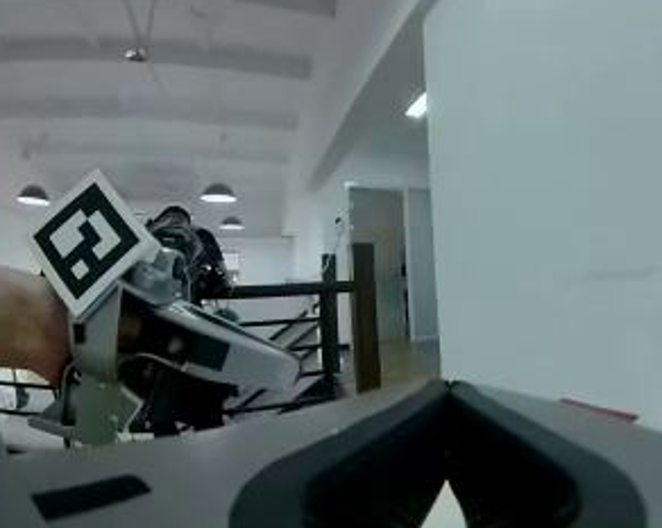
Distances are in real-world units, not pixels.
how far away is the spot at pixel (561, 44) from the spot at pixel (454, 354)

approximately 921 mm

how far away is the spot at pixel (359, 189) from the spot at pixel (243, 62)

approximately 2155 mm

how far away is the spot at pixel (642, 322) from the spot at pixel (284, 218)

approximately 5597 mm

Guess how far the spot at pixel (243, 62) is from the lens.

approximately 3828 mm

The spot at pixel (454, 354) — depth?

approximately 1024 mm

